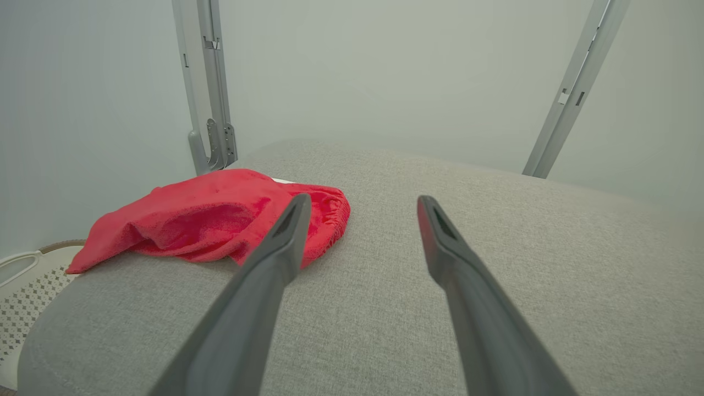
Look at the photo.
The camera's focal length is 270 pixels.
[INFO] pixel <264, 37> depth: 79 cm
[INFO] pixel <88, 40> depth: 50 cm
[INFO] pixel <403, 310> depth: 23 cm
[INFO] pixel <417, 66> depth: 72 cm
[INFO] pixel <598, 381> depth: 19 cm
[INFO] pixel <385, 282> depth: 25 cm
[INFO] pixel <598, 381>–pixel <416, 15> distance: 76 cm
